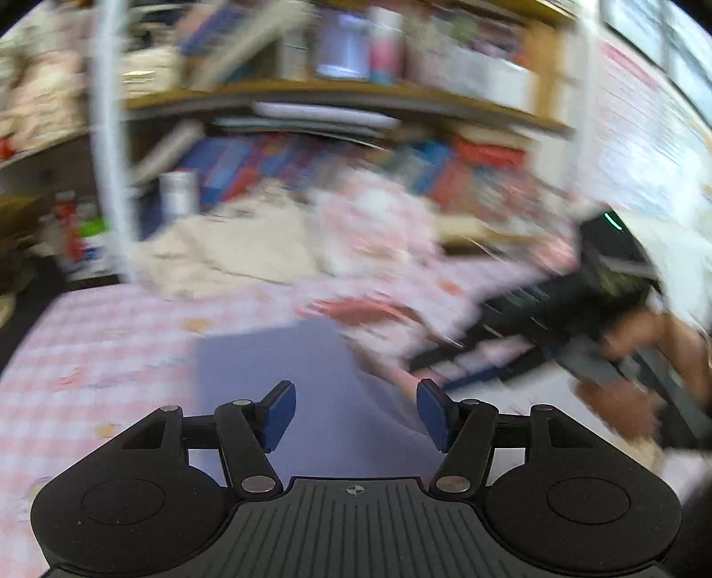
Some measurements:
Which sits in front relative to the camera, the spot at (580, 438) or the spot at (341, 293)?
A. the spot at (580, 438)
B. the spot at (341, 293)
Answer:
A
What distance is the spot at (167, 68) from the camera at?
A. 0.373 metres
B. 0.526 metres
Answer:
A
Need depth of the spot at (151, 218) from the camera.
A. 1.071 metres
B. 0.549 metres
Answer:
B
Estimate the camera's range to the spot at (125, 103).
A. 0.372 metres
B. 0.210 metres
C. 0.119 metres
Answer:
A
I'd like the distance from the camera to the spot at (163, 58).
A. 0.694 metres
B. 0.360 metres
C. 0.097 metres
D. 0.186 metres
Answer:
B
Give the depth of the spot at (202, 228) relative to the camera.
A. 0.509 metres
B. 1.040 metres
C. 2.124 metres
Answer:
A
